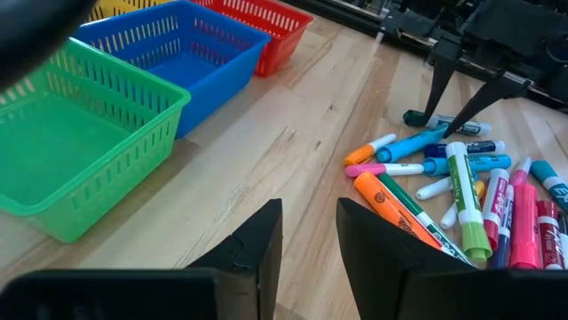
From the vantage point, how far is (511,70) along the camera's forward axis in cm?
27.2

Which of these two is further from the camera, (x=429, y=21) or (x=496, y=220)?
(x=429, y=21)

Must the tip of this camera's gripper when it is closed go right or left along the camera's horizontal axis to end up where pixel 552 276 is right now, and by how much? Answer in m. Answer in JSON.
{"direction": "right", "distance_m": 0.023}

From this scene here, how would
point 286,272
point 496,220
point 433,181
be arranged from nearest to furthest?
point 286,272, point 496,220, point 433,181

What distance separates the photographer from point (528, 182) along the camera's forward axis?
1.068ft

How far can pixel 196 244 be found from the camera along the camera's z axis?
0.181 metres

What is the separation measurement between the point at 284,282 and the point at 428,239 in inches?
4.43

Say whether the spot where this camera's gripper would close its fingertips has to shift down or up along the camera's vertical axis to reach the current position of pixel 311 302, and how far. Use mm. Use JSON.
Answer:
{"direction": "down", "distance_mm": 65}

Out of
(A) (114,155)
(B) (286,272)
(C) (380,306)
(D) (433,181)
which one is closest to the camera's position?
(C) (380,306)

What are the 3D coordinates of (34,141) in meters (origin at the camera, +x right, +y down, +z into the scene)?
(-0.178, -0.015, 0.201)

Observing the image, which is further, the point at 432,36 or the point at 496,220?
the point at 432,36

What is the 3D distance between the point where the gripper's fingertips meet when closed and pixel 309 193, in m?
0.126

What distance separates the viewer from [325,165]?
0.264 meters

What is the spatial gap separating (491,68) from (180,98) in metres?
0.295

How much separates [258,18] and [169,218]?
1.058 ft

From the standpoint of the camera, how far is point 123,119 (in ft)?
0.718

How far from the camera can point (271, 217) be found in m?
0.087

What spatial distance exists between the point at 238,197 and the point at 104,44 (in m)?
0.178

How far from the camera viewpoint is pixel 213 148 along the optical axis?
0.805 feet

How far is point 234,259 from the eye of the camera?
0.062m

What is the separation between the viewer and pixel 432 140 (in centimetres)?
31.0

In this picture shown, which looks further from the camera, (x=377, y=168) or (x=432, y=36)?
(x=432, y=36)

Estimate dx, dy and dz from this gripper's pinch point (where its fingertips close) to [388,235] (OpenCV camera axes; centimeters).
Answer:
(1.6, 0.0, -3.5)

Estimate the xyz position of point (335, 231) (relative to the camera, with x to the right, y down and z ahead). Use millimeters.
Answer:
(36, 51, 214)

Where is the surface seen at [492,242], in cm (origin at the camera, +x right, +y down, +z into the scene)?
(16.2, 6.3, 22.4)

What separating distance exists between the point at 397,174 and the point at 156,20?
0.282 m

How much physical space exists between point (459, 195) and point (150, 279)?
0.872ft
